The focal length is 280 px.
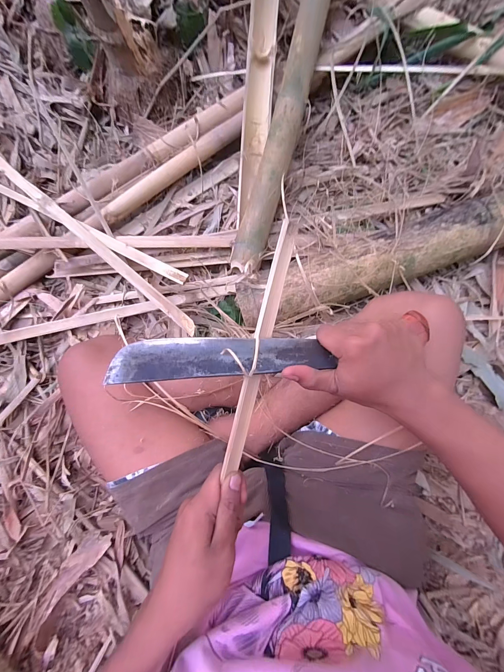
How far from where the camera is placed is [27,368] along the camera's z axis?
2.021 ft

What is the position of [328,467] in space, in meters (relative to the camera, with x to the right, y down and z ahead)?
(0.109, 0.188, 0.389)

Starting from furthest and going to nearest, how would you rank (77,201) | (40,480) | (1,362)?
1. (77,201)
2. (1,362)
3. (40,480)

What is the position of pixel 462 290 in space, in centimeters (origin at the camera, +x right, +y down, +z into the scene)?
(47.1, -9.8, 62.0)

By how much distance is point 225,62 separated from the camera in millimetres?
756

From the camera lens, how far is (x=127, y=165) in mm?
720

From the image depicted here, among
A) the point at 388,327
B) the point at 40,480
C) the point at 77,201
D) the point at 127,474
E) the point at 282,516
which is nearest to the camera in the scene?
the point at 388,327

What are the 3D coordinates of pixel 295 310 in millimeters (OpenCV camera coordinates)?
(92, -50, 581)

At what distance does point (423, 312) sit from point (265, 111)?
609 mm

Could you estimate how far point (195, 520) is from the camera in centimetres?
23.8

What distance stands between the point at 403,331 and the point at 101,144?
0.908 m

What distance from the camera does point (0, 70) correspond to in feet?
2.738

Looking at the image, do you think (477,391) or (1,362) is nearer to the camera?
(477,391)

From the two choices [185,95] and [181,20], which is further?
[185,95]

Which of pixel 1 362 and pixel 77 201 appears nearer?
pixel 1 362

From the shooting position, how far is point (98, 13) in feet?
1.990

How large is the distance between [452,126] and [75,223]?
910mm

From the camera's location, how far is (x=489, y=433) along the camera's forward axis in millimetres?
241

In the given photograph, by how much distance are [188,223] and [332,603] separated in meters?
0.743

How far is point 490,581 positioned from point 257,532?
1.391 feet

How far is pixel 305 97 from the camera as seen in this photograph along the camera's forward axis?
0.633 m

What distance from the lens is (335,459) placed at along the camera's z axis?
1.261 feet

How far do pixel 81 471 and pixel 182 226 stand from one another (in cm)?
58.2
